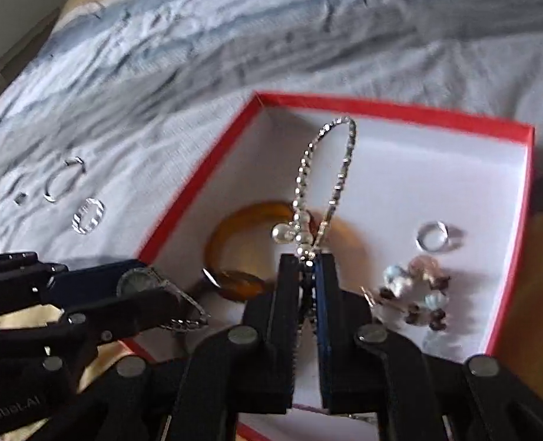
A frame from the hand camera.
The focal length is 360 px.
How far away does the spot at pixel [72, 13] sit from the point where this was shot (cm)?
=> 119 centimetres
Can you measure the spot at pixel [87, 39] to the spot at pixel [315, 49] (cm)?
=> 91 centimetres
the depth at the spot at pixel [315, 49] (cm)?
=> 36 centimetres
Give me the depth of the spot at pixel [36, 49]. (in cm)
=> 166 centimetres
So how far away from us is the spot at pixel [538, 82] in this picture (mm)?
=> 219 millimetres
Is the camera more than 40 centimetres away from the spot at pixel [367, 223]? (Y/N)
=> N
